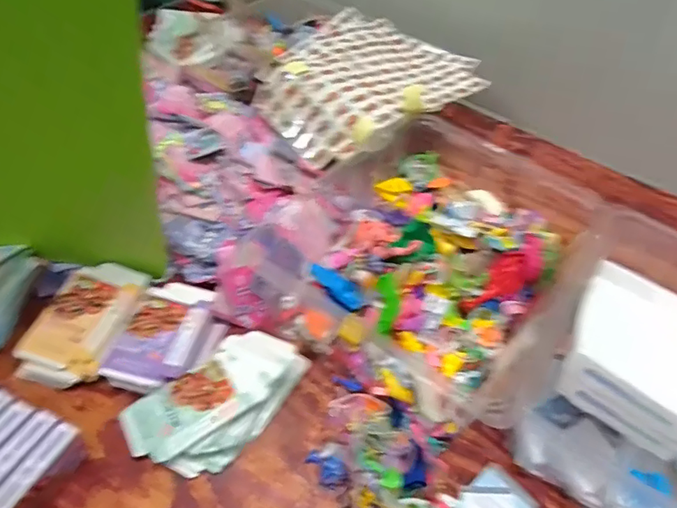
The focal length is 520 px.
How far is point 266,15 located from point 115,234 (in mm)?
568

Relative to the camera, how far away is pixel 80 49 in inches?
34.85

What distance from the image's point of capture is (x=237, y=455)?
22.90 inches

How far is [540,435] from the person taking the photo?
604mm

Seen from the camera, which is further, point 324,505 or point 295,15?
point 295,15

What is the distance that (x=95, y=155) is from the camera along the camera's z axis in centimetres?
101.9

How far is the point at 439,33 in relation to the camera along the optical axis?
1.133 m

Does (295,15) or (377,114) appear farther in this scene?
(295,15)

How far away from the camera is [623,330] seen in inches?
30.69

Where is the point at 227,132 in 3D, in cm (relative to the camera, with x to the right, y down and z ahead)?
(-18.9, -20.7, 88.4)

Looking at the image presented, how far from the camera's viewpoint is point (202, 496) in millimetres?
543

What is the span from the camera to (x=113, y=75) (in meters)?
0.979

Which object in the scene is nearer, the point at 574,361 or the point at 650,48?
the point at 574,361

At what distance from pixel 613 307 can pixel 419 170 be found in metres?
0.366

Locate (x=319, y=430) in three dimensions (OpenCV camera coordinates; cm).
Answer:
(-2.3, 21.0, 61.7)

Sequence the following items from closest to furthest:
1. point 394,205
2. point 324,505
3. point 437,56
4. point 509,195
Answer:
point 324,505
point 394,205
point 509,195
point 437,56

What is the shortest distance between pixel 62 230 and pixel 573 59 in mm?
1068

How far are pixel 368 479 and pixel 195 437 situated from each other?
0.193 metres

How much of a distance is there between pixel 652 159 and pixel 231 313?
2.853 ft

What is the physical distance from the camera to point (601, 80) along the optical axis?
3.425ft

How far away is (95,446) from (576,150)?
1.025 m

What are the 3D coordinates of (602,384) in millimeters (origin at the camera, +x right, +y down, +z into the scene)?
(279, 138, 551)

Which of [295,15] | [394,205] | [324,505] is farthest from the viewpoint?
[295,15]
